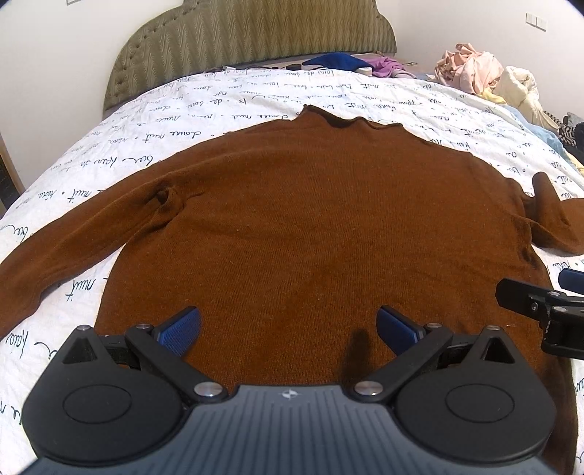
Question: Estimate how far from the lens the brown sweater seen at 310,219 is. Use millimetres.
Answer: It's roughly 232 millimetres from the lens.

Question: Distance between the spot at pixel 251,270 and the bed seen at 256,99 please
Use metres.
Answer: The distance is about 0.372 metres.

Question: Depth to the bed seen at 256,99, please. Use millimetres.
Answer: I'd estimate 441 millimetres.

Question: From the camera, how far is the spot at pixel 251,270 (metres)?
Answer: The depth is 0.194 metres.

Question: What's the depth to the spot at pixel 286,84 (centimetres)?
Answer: 53.4 centimetres from the camera.

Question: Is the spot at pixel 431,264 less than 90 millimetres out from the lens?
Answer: No

